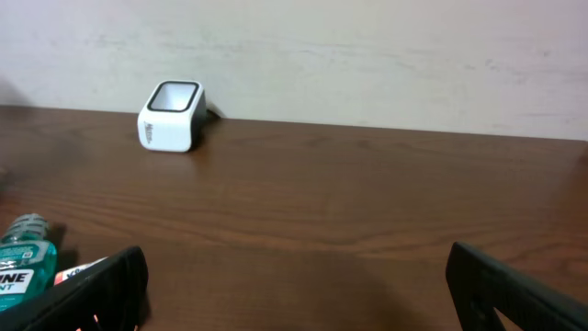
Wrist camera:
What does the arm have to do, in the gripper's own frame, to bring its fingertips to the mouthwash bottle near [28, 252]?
Left 22.7 cm, down 10.3 cm and forward 12.6 cm
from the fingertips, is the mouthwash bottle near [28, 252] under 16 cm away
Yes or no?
No
